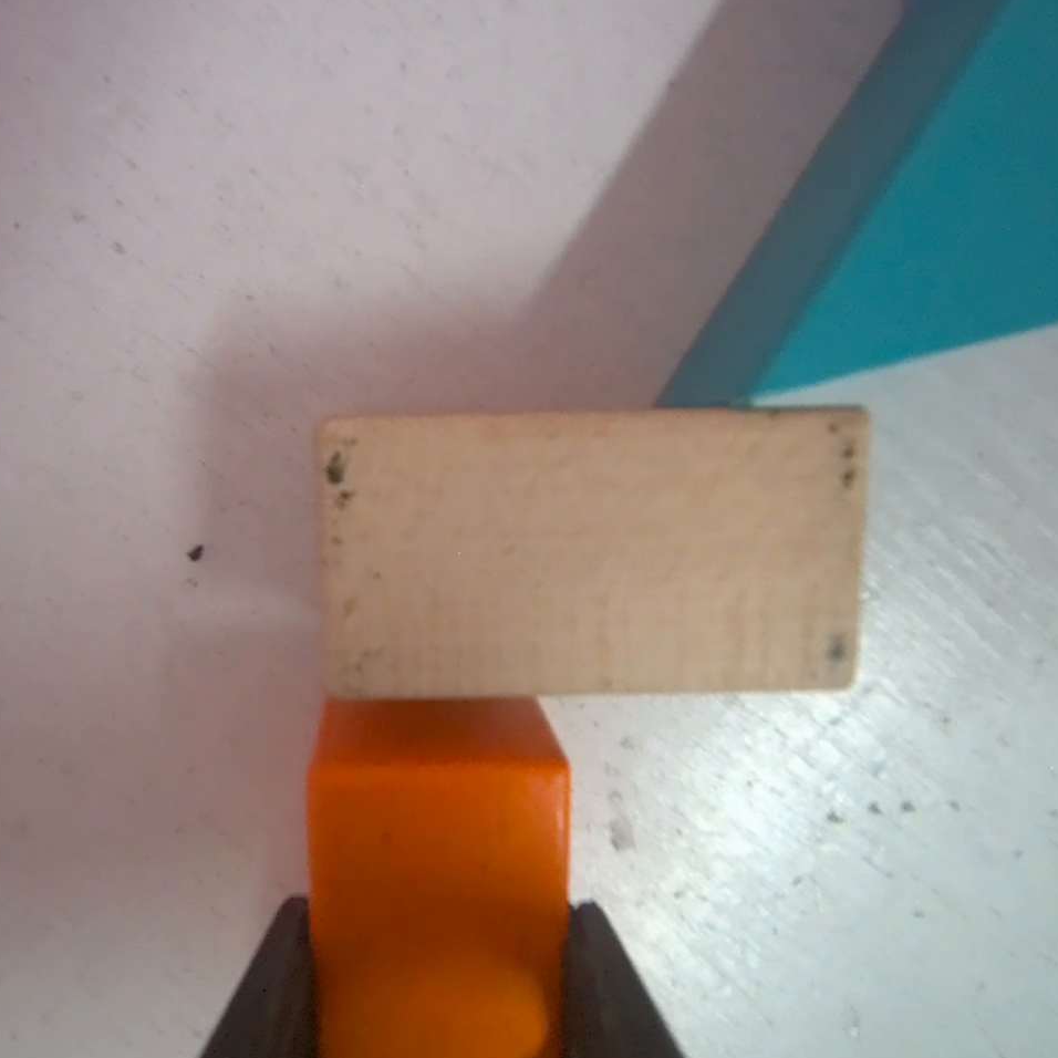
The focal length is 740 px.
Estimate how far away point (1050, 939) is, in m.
0.11
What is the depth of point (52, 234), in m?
0.10
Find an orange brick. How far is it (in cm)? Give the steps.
Position in the image: (437, 780)
Opposite edges: (314, 948), (561, 948)
Apparent size = 561 − 314 = 247 px
True size ≈ 2.8 cm
Depth = focal length × true size / apparent size = 740 × 2.8 / 247 = 8.4 cm
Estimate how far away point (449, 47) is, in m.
0.10
